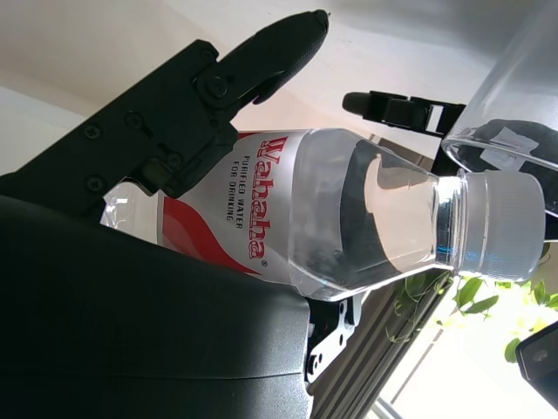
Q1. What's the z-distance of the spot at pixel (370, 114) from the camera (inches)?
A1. The estimated depth of the spot at pixel (370, 114) from the camera is 10.8 in.

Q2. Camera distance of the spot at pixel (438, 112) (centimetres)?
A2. The distance between the lens and the spot at pixel (438, 112) is 25.3 cm.

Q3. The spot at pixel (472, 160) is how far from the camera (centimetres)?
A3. The spot at pixel (472, 160) has a depth from the camera of 13.3 cm.

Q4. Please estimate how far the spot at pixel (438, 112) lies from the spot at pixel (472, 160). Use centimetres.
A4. Measured point to point, the spot at pixel (438, 112) and the spot at pixel (472, 160) are 13.8 cm apart.

